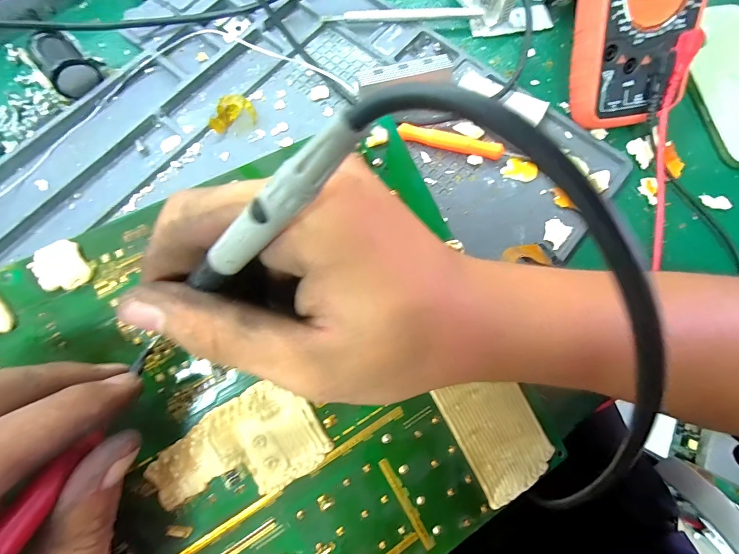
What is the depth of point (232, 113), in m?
0.25
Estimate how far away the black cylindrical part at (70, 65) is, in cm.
25.7
